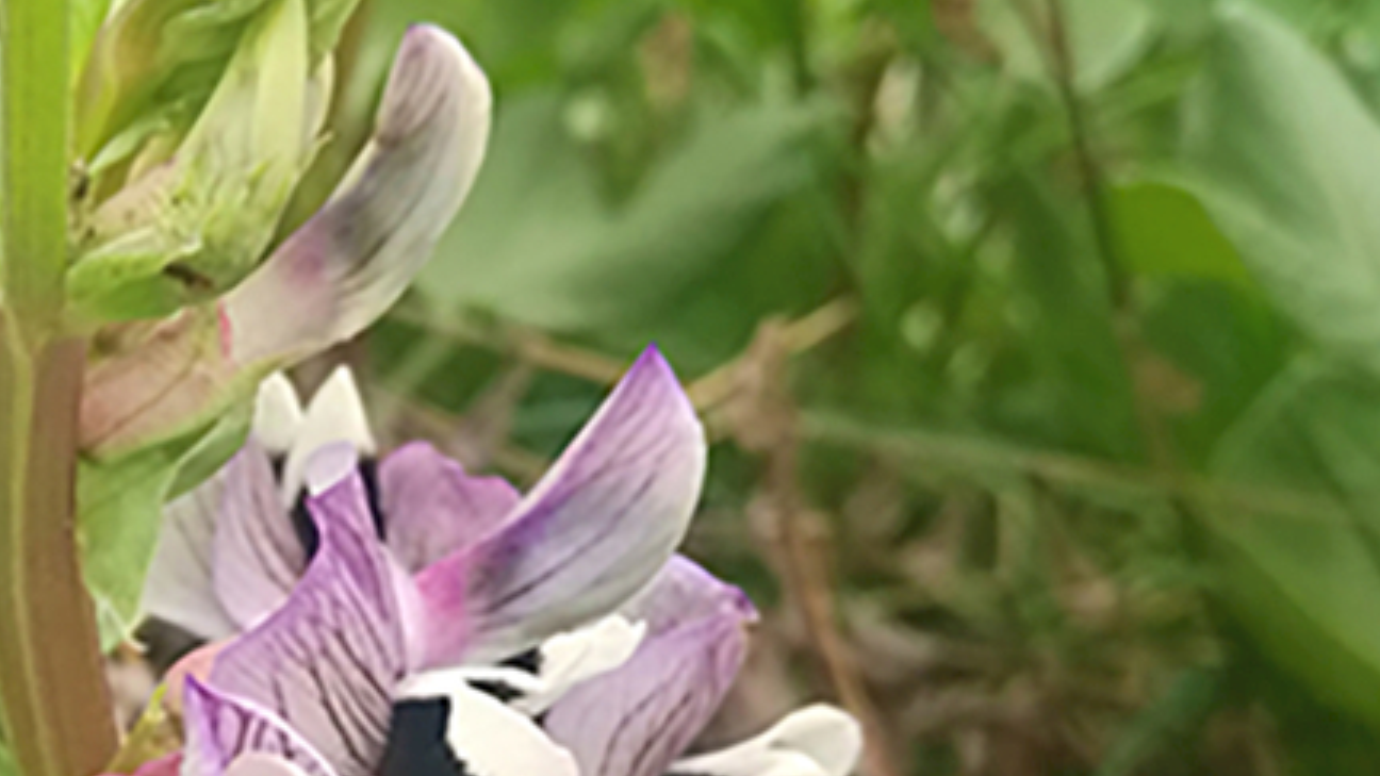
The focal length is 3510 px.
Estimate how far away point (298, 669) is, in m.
0.193
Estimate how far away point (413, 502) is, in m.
0.216
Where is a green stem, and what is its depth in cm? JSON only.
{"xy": [39, 573], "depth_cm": 18.9}
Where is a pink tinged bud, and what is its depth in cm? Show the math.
Pixel: (308, 263)
Edge pixels: (100, 455), (487, 97)
Apparent size = √((487 - 100)² + (455 - 97)²) = 527 px
Actual size ≈ 2.9 cm
Depth = focal length × actual size / apparent size = 3510 × 2.9 / 527 = 19.3 cm
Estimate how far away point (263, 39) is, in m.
0.179
